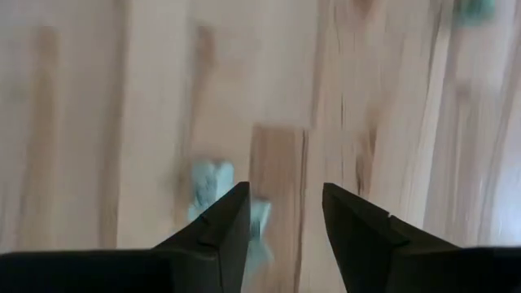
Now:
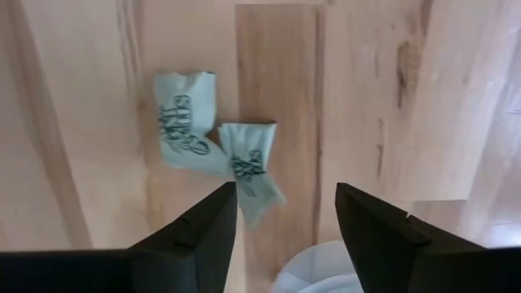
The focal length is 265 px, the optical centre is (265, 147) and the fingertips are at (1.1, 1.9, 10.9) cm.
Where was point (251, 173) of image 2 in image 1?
[251, 236]
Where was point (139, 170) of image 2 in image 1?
[168, 226]
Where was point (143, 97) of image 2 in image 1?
[183, 174]
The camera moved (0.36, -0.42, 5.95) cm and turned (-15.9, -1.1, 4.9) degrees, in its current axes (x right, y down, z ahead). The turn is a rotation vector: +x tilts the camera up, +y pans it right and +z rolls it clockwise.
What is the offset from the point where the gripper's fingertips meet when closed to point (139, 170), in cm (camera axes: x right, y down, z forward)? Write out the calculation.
Match in image 1: (168, 226)
Lens distortion: small
Corrected for the turn = (168, 226) rotated by (15.9, 1.1, -4.9) degrees = (182, 157)
Shift in x = 182 - 139 = 43 px
Pixels from centre = 182 - 265 = -83 px
Depth = (focal length · move right - pixels from centre · move ahead) / shift = (265 · 0.36 - (-83) · 5.95) / 43 = (95.4 - (-493.85)) / 43 = 589.25 / 43 = 13.7 cm
Right of the camera = (x - centre x) · depth / focal length = (139 - 265) · 13.7 / 265 = -6.5 cm
Down from the camera = (y - centre y) · depth / focal length = (170 - 147) · 13.7 / 265 = 1.2 cm
From the fingertips = (right, down, depth) - fingertips = (-6.5, 1.2, 13.7) - (1.1, 1.9, 10.9) = (-7.6, -0.7, 2.8) cm
Between the fingers? no
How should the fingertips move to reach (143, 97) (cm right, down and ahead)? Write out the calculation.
Match in image 1: (183, 174)
Lens distortion: small
Corrected for the turn = (183, 174) rotated by (15.9, 1.1, -4.9) degrees = (187, 107)
Shift in x = 187 - 143 = 44 px
Pixels from centre = 187 - 265 = -78 px
Depth = (focal length · move right - pixels from centre · move ahead) / shift = (265 · 0.36 - (-78) · 5.95) / 44 = (95.4 - (-464.1)) / 44 = 559.5 / 44 = 12.7 cm
Right of the camera = (x - centre x) · depth / focal length = (143 - 265) · 12.7 / 265 = -5.8 cm
Down from the camera = (y - centre y) · depth / focal length = (97 - 147) · 12.7 / 265 = -2.4 cm
From the fingertips = (right, down, depth) - fingertips = (-5.8, -2.4, 12.7) - (1.1, 1.9, 10.9) = (-6.9, -4.3, 1.8) cm
Between the fingers? no
